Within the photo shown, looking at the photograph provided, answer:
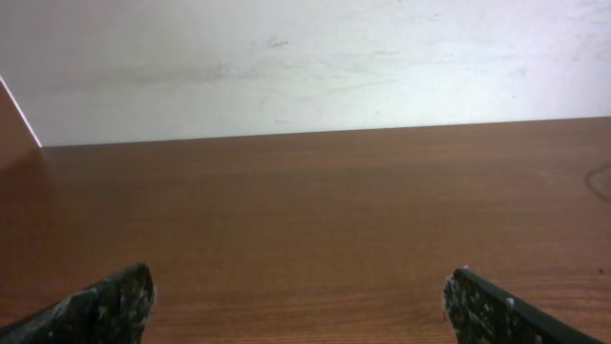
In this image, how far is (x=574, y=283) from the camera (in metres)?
0.29

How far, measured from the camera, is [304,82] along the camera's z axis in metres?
0.58

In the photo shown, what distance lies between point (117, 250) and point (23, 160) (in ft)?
1.39

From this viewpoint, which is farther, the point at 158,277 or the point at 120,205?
the point at 120,205

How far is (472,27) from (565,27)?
164 mm

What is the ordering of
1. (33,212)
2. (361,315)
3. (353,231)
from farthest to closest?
(33,212)
(353,231)
(361,315)

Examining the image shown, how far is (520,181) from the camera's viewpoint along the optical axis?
1.435 ft

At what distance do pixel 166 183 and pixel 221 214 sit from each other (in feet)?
0.46

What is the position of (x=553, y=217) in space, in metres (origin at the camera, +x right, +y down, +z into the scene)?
(0.296, 0.053, 0.368)

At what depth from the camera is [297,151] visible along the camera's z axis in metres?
0.56

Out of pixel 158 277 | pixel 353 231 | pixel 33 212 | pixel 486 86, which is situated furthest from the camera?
pixel 486 86

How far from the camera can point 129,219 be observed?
0.41 metres

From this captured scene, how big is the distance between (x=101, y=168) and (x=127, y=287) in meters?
0.56

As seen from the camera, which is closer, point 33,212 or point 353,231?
point 353,231

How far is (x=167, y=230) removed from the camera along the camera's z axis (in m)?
0.39

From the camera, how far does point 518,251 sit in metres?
0.33

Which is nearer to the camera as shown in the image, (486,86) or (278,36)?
(278,36)

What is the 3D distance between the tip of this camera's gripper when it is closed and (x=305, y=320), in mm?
201

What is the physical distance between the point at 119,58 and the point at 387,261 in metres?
0.57

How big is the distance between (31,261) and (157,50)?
0.38 metres

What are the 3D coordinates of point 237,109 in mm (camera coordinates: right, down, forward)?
(-135, -125, 610)

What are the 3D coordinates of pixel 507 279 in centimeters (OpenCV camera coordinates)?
(19.3, 10.2, 29.5)

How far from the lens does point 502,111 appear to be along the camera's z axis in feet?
2.01

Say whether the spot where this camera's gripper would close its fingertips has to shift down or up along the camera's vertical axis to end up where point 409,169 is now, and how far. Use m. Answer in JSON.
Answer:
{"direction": "up", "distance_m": 0.039}

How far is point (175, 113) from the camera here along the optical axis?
613mm

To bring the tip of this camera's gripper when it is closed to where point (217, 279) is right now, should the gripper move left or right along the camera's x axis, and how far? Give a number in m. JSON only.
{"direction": "left", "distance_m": 0.090}

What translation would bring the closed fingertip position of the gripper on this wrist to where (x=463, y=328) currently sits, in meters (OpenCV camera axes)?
(0.046, 0.011, -0.007)
